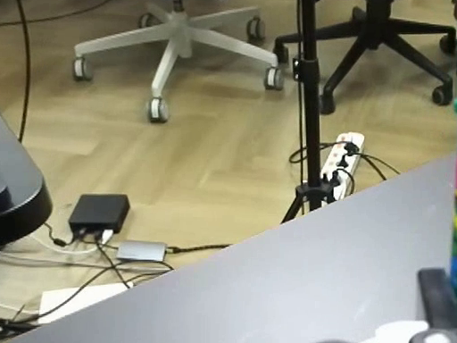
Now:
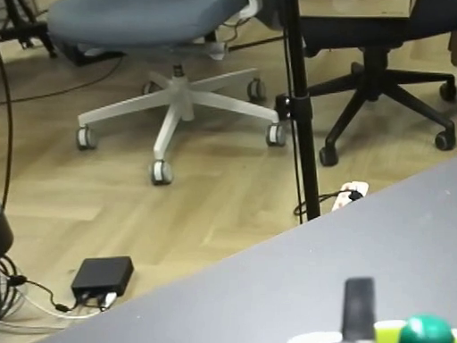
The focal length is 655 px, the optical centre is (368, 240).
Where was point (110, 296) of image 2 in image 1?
[107, 233]
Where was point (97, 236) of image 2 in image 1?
[93, 171]
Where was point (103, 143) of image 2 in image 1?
[99, 75]
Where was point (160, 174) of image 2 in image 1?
[157, 112]
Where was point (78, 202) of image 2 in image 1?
[74, 135]
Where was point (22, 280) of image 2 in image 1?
hidden
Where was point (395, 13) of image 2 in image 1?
out of view
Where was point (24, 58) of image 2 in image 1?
out of view
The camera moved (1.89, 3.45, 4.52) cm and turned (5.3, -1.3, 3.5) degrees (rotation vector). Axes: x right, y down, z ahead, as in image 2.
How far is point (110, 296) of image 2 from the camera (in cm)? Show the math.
In image 1: (107, 233)
Lens distortion: small
Corrected for the turn = (107, 233) rotated by (-5.3, 1.3, -3.5) degrees = (125, 309)
Disparity in x = 125 - 110 = 15 px
Pixels from centre = 125 - 368 = -243 px
Depth = (focal length * move right - pixels from centre * move ahead) / disparity = (655 * 1.89 - (-243) * 4.52) / 15 = (1237.95 - (-1098.36)) / 15 = 2336.31 / 15 = 155.8 cm
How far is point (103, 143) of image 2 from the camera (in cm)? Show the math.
In image 1: (99, 75)
Lens distortion: small
Corrected for the turn = (99, 75) rotated by (-5.3, 1.3, -3.5) degrees = (113, 155)
Disparity in y = 155 - 143 = 12 px
Pixels from centre = 155 - 240 = -85 px
Depth = (focal length * move down - pixels from centre * move ahead) / disparity = (655 * 3.45 - (-85) * 4.52) / 12 = (2259.75 - (-384.2)) / 12 = 2643.95 / 12 = 220.3 cm
